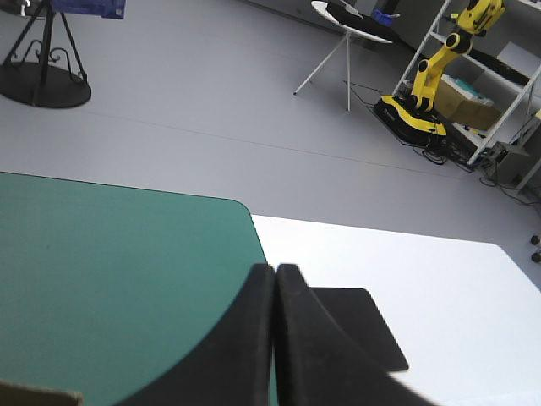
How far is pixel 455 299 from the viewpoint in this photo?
0.783 meters

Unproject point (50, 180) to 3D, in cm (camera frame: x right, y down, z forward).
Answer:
(-32.7, -0.4, 62.8)

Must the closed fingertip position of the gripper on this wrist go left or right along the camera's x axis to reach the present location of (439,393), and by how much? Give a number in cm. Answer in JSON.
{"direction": "right", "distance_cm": 23.7}

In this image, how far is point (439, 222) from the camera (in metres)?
2.633

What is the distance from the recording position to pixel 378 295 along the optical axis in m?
0.705

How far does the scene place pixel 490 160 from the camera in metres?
3.576

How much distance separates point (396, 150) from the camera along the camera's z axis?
130.37 inches

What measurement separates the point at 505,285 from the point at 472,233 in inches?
77.04

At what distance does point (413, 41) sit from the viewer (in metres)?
4.821

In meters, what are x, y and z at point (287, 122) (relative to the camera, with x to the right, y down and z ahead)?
(0.131, -0.439, 2.996)

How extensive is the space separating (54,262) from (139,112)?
77.72 inches

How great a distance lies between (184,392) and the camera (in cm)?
6.2

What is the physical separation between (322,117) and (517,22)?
200.3 centimetres

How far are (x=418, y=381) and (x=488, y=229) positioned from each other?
2.545 m

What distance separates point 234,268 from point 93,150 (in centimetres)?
153.7

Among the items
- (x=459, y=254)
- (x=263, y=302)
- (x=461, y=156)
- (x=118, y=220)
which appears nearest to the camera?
(x=263, y=302)

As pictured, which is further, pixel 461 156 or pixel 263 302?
pixel 461 156

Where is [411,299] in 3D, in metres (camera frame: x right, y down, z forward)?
(0.246, 0.202, 0.730)

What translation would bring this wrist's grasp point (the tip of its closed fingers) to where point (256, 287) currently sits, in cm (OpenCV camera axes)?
(-0.4, -0.7, -2.1)

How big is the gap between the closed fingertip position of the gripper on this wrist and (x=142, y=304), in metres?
0.443

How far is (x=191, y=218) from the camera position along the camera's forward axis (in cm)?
68.0

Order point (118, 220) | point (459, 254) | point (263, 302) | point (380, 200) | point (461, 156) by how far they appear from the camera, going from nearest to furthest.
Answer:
point (263, 302) → point (118, 220) → point (459, 254) → point (380, 200) → point (461, 156)

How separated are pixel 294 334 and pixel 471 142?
162.95 inches

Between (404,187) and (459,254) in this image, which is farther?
(404,187)

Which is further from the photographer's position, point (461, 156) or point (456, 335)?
point (461, 156)

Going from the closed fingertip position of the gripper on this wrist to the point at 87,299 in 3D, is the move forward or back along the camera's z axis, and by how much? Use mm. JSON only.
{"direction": "forward", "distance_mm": 373}

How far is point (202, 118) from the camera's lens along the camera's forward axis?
2.585 meters
